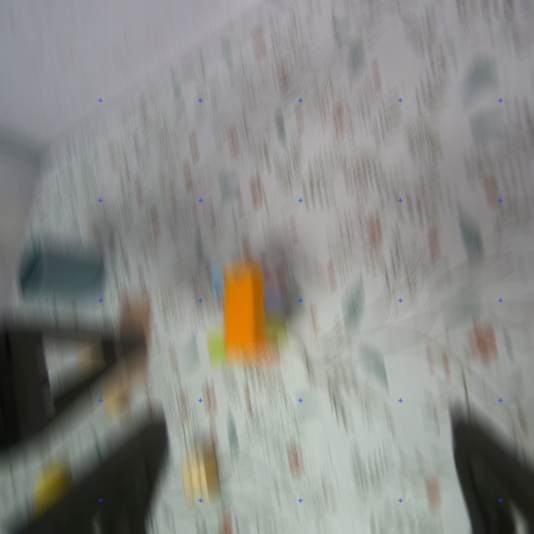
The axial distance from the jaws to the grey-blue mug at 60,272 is 28.1 centimeters.
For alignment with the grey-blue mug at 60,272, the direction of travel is left.
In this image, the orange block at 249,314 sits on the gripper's left.
